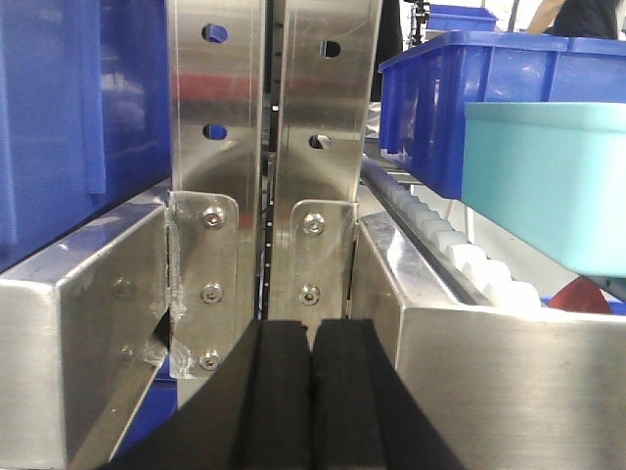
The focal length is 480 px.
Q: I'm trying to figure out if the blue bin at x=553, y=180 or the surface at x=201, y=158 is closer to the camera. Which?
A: The surface at x=201, y=158
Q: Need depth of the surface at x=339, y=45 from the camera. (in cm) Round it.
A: 26 centimeters
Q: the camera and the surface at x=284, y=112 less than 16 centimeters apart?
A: No
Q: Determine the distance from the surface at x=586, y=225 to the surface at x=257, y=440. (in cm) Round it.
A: 29 centimeters
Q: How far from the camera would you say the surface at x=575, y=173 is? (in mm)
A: 300 millimeters
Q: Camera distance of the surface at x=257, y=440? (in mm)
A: 73 millimeters
